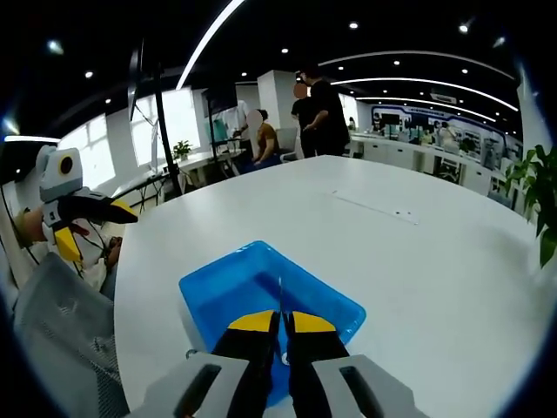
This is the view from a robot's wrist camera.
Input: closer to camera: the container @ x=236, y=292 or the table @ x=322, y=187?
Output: the container
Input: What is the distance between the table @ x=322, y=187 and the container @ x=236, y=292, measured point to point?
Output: 0.435 m
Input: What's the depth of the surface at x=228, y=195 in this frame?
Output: 0.587 m
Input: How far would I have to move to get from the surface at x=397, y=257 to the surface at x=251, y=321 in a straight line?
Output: 0.263 m
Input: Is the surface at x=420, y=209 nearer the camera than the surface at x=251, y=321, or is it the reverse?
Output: the surface at x=251, y=321
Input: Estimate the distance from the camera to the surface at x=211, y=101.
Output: 1.525 m
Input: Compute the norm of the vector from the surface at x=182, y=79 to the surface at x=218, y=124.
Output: 2.326 m
